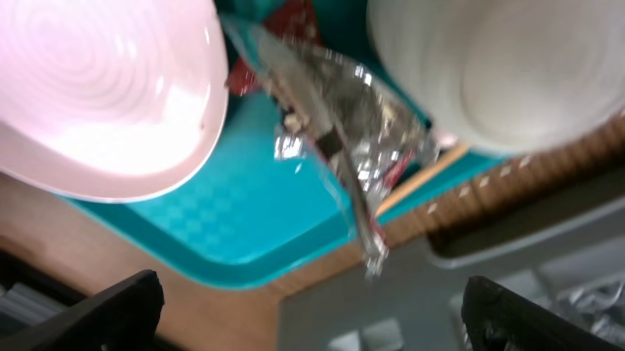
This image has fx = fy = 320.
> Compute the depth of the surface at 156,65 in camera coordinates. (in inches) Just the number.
6.5
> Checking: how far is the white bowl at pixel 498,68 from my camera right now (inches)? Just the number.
3.1
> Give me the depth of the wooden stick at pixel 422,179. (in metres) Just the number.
0.186
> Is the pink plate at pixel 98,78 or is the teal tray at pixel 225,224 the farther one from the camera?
teal tray
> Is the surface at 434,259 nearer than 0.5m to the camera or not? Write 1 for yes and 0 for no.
1
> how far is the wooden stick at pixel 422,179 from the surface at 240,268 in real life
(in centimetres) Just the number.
16.5
